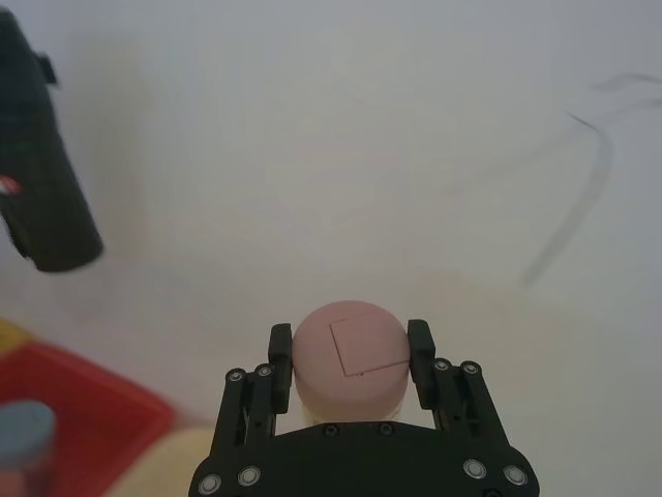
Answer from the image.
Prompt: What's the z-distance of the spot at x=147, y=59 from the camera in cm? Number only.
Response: 30.3

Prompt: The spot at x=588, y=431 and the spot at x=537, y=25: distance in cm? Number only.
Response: 27.3

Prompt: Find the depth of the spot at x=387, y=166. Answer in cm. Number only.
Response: 28.1

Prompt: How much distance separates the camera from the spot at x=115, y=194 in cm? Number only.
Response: 34.7

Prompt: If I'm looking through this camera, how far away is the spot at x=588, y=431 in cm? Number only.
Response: 28.6

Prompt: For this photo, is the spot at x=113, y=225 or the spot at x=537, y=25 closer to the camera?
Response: spot at x=537, y=25

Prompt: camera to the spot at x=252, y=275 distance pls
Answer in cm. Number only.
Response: 33.4

